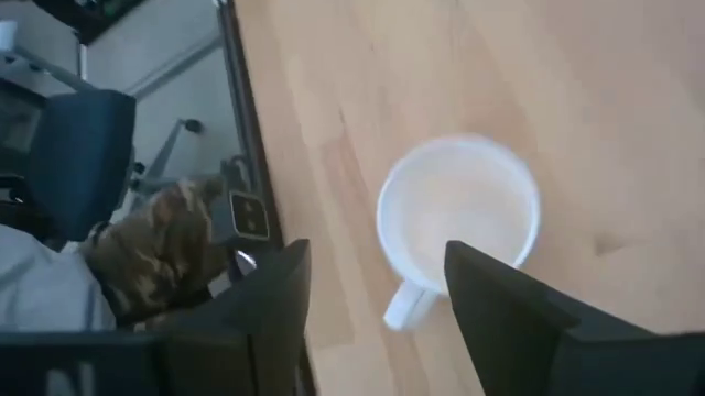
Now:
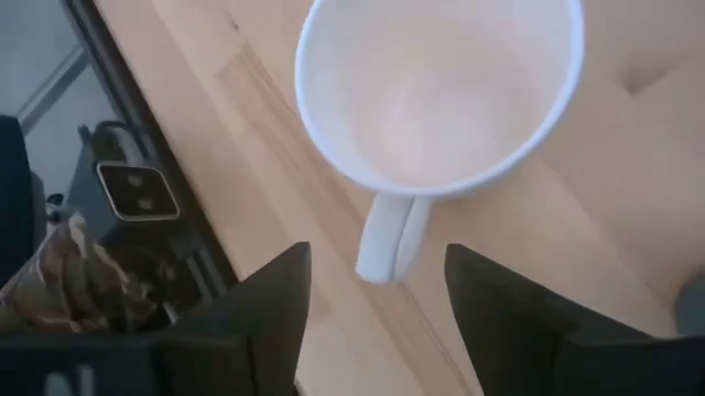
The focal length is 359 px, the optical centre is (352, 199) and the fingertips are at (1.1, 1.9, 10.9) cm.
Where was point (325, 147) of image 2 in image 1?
[384, 244]
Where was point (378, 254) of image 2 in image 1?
[398, 313]
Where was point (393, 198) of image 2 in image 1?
[414, 285]
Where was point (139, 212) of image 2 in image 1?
[247, 231]
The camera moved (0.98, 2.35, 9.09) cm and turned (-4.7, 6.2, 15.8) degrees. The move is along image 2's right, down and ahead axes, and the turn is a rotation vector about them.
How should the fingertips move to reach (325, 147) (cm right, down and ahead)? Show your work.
Match in image 1: (384, 244)
Lens distortion: small
With the camera's turn undone = (384, 244) rotated by (4.7, -6.2, -15.8) degrees = (352, 210)
Parallax in y = 210 - 147 = 63 px
Pixels from centre = 210 - 199 = 11 px
Depth = (focal length * move down - pixels from centre * move ahead) / parallax = (359 * 2.35 - 11 * 9.09) / 63 = (843.65 - 99.99) / 63 = 743.66 / 63 = 11.8 cm
Right of the camera = (x - centre x) * depth / focal length = (325 - 352) * 11.8 / 359 = -0.9 cm
Down from the camera = (y - centre y) * depth / focal length = (147 - 199) * 11.8 / 359 = -1.7 cm
From the fingertips = (right, down, depth) - fingertips = (-0.9, -1.7, 11.8) - (1.1, 1.9, 10.9) = (-2.0, -3.6, 0.9) cm
Between the fingers? no
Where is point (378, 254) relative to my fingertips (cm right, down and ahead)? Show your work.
Match in image 1: (398, 313)
Lens distortion: small
With the camera's turn undone = (398, 313) rotated by (4.7, -6.2, -15.8) degrees = (383, 270)
Parallax in y = 270 - 254 = 16 px
Pixels from centre = 270 - 199 = 71 px
Depth = (focal length * move down - pixels from centre * move ahead) / parallax = (359 * 2.35 - 71 * 9.09) / 16 = (843.65 - 645.39) / 16 = 198.26 / 16 = 12.4 cm
Right of the camera = (x - centre x) * depth / focal length = (378 - 352) * 12.4 / 359 = 0.9 cm
Down from the camera = (y - centre y) * depth / focal length = (254 - 199) * 12.4 / 359 = 1.9 cm
From the fingertips = (right, down, depth) - fingertips = (0.9, 1.9, 12.4) - (1.1, 1.9, 10.9) = (-0.2, 0.0, 1.5) cm
Between the fingers? maybe
